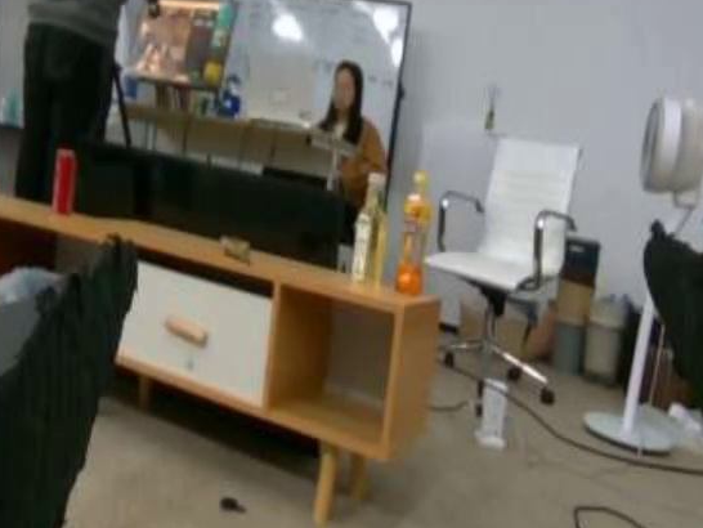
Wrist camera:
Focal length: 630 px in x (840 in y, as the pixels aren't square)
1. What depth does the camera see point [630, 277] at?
About 3853 mm from the camera.
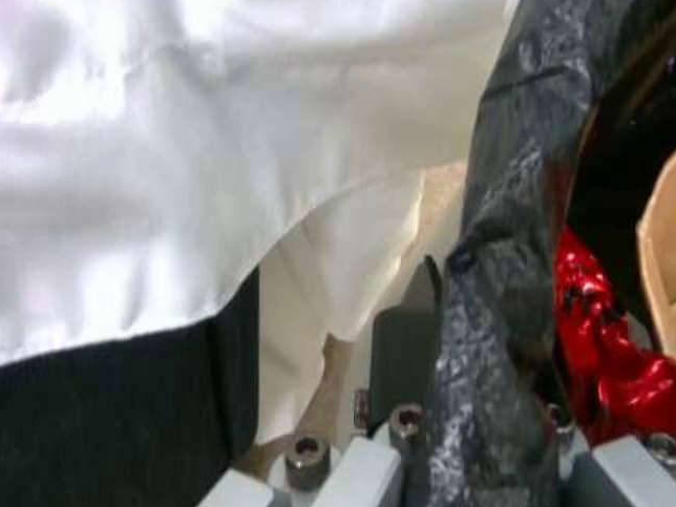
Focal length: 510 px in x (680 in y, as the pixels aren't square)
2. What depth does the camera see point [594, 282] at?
About 143 mm from the camera.
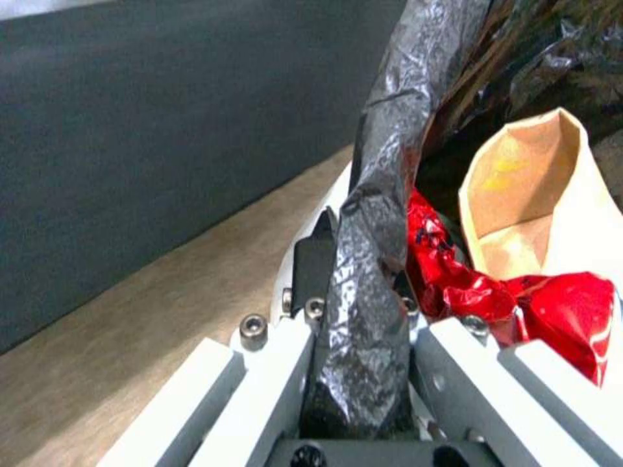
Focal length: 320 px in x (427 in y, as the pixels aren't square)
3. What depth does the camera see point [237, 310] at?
About 430 mm from the camera.
